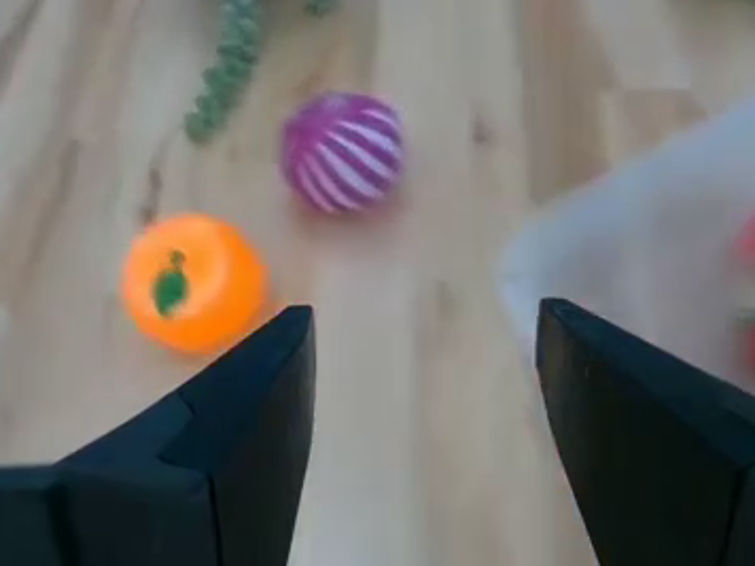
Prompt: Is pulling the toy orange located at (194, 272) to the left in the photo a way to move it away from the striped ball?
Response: yes

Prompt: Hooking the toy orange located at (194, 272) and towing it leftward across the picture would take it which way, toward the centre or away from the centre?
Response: away from the centre

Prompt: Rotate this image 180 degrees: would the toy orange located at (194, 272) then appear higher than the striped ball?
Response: yes

